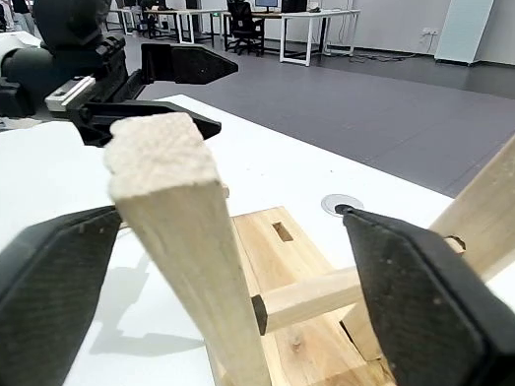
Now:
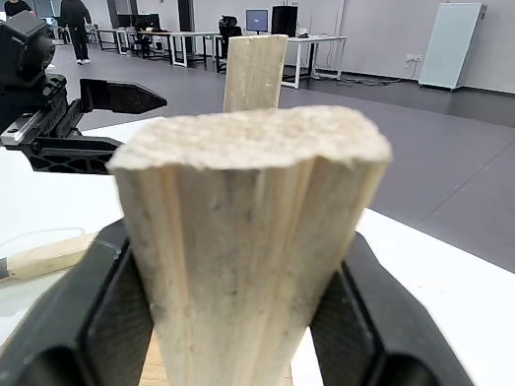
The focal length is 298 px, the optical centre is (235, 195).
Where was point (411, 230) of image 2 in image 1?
[441, 198]
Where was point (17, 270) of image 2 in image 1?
hidden
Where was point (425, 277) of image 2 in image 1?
hidden
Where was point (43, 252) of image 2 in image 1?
hidden
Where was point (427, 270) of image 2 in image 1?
hidden
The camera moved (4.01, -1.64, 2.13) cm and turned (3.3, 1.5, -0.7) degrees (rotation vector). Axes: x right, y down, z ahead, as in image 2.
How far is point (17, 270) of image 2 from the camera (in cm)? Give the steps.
Same point in image 1: hidden, so can't triangulate
Depth by eye ≈ 32.4 cm
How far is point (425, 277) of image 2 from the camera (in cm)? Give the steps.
Same point in image 1: hidden, so can't triangulate
Depth by eye ≈ 34.5 cm
